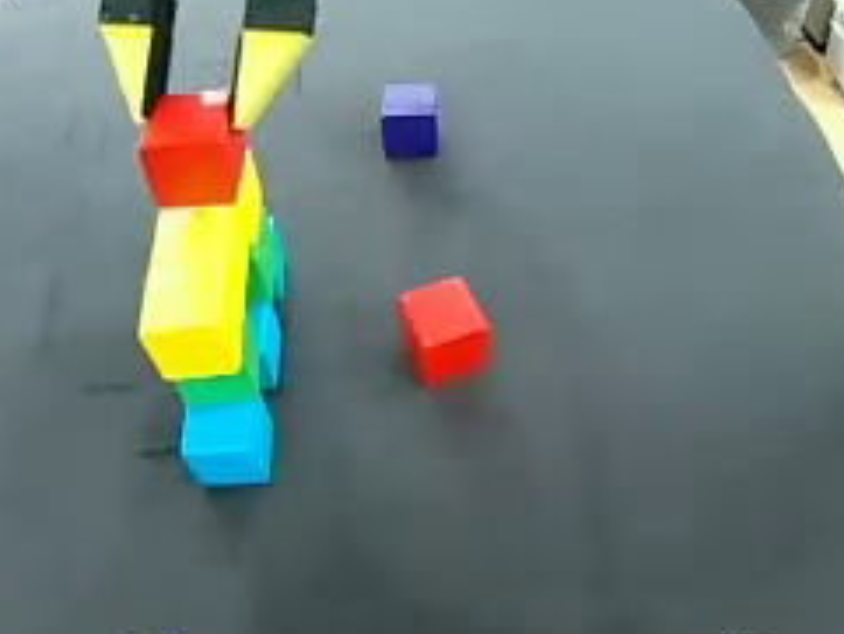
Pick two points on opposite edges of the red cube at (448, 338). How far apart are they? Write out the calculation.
Actual size ~ 4.2 cm
Edge pixels: (430, 283), (461, 376)
Size in pixels = sqrt((461 - 430)**2 + (376 - 283)**2) = 98 px
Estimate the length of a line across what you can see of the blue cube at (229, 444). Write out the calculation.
Actual size ~ 3.7 cm
Edge pixels: (180, 449), (271, 441)
Size in pixels = sqrt((271 - 180)**2 + (449 - 441)**2) = 91 px
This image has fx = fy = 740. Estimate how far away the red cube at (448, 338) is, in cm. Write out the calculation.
Distance from the camera = focal length * actual size / size in pixels = 740 * 4.2 / 98 = 31.7 cm
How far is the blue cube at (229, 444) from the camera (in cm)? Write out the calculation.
Distance from the camera = focal length * actual size / size in pixels = 740 * 3.7 / 91 = 30.1 cm
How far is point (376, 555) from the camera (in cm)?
28.5
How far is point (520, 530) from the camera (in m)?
0.29
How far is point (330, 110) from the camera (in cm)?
43.1
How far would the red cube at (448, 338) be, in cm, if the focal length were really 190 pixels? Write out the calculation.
Distance from the camera = focal length * actual size / size in pixels = 190 * 4.2 / 98 = 8.1 cm
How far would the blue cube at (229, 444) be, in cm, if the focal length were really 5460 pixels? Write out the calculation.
Distance from the camera = focal length * actual size / size in pixels = 5460 * 3.7 / 91 = 222.0 cm
